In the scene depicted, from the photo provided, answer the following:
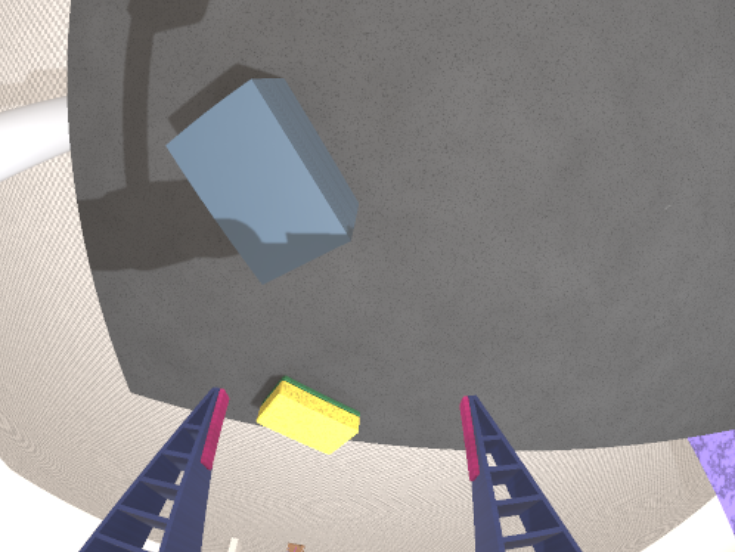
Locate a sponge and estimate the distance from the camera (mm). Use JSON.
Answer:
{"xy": [307, 416], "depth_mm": 332}

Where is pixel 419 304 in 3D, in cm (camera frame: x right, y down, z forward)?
(4.2, 2.3, 29.4)

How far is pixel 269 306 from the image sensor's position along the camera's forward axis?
0.30m

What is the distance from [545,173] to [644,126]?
94 millimetres

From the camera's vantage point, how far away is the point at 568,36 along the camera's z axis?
184mm

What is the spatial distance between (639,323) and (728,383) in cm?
29.0

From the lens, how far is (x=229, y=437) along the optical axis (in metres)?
1.61

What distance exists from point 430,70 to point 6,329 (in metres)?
2.50

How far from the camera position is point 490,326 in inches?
11.90

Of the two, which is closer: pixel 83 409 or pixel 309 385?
pixel 309 385

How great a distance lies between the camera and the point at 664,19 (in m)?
0.16

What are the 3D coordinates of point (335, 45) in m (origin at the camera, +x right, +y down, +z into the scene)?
(-0.020, -0.144, 0.200)

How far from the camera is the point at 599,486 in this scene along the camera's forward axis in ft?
6.04

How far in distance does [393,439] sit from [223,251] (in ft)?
0.89

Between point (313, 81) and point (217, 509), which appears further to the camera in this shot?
point (217, 509)

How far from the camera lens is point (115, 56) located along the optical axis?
19.8cm

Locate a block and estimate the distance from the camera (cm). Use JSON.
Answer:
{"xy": [267, 179], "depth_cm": 18.4}

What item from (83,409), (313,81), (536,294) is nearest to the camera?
(313,81)

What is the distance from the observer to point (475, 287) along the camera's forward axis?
28.3cm
